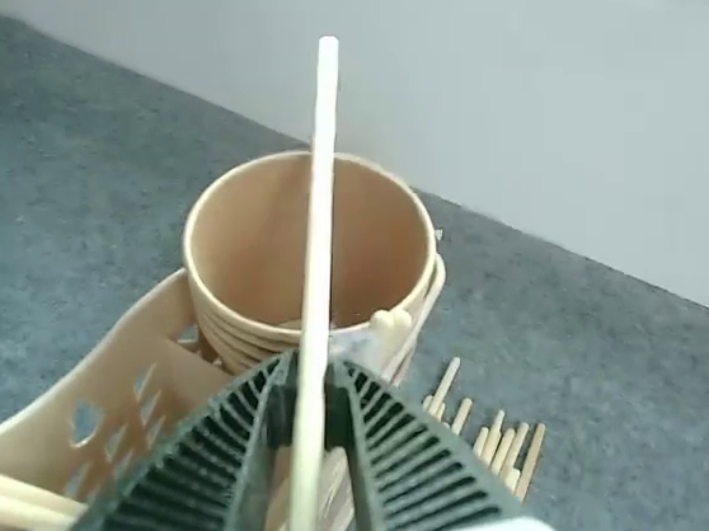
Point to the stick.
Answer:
[313,280]

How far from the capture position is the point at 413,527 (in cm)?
8.0

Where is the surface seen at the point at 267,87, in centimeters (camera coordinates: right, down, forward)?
(-7.9, -16.3, 52.0)

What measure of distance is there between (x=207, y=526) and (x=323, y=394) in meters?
0.04

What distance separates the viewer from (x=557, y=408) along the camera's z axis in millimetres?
354

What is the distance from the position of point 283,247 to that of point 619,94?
0.29 metres

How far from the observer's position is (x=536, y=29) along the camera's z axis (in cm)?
39.0

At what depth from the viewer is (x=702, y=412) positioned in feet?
1.21

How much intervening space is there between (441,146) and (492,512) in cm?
41.9

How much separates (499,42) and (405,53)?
0.241 ft

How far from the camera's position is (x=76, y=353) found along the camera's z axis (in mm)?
338

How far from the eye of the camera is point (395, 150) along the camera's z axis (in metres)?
0.50

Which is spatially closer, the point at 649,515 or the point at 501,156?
the point at 649,515

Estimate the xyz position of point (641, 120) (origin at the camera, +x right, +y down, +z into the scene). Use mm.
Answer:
(197, -100, 395)

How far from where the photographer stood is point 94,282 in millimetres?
377

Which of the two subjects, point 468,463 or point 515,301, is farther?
point 515,301

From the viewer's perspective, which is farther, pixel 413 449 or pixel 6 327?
pixel 6 327

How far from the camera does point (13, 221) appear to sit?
0.41m
